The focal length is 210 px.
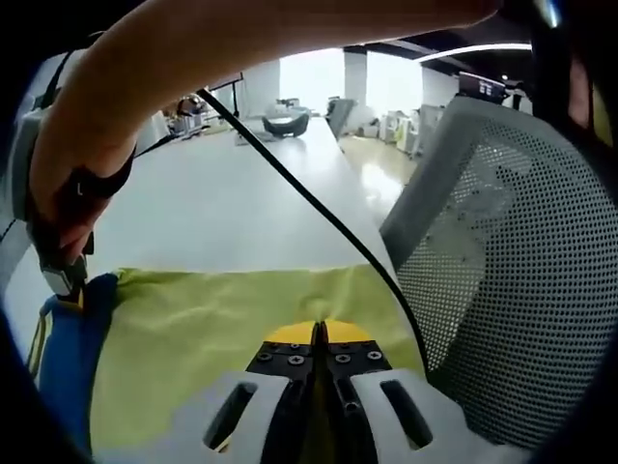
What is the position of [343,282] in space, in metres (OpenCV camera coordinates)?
(0.022, 0.038, 0.147)

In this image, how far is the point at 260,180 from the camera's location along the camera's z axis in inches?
12.89

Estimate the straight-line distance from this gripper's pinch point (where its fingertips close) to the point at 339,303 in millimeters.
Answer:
23

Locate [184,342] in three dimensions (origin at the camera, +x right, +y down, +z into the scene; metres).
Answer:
(-0.087, 0.075, 0.103)

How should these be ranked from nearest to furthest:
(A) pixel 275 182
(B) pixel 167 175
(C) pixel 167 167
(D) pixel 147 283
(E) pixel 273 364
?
1. (E) pixel 273 364
2. (D) pixel 147 283
3. (A) pixel 275 182
4. (B) pixel 167 175
5. (C) pixel 167 167

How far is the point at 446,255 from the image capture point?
0.472 feet

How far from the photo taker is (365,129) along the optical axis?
4281mm

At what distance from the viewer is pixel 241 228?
21.1cm

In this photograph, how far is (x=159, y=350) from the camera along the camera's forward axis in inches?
3.67

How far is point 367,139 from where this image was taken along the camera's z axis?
14.069 ft

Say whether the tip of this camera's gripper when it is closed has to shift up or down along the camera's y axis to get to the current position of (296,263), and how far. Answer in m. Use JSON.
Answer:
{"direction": "up", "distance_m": 0.024}

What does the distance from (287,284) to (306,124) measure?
696 millimetres

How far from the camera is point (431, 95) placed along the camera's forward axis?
11.017 ft

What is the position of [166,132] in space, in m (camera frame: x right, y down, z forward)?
(-1.094, -0.733, 1.099)

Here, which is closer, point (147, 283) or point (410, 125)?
point (147, 283)

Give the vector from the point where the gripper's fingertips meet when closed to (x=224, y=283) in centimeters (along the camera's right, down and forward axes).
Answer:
(-6.7, -1.0, 2.1)

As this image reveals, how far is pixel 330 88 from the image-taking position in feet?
13.006

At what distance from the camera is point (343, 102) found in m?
0.878

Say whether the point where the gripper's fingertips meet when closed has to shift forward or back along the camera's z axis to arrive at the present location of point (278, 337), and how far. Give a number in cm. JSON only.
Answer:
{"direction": "back", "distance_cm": 3.5}

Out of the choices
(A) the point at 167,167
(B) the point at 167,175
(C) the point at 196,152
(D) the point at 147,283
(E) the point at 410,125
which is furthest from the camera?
(E) the point at 410,125

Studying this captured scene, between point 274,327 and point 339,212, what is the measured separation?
0.506 ft

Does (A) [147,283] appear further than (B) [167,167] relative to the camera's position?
No

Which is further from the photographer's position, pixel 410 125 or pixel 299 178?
pixel 410 125

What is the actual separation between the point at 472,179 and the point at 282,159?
1.241 ft

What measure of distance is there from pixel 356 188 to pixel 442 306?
8.34 inches

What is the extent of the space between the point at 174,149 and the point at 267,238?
37.47 inches

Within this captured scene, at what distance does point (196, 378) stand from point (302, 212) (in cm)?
19.9
